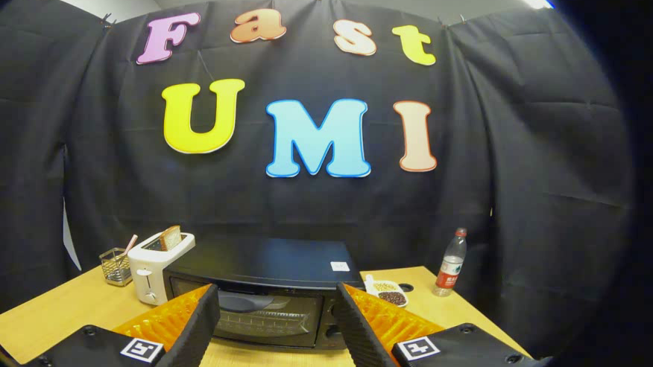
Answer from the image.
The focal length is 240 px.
Operator: the depth at the spot at column 241, row 272, in meters?
Robot: 0.343 m
Operator: quick q: the spot at column 175, row 327 under 0.2 m from the cam?
Robot: Yes
Operator: In this image, is the black box-shaped toaster oven near column 263, row 293 over 0.7 m away from the camera?
Robot: No
Operator: Check: the spot at column 349, row 33 nearer than 0.4 m to camera?
Robot: No
Operator: What's the distance from my viewpoint to the spot at column 462, row 118, in meters?
Robot: 0.810 m
Operator: How far away does the spot at column 168, row 145 sit from the point where this was shot, in meters?
Robot: 0.658 m
Operator: What's the depth to the spot at column 434, row 132, in meters?
Robot: 0.813 m
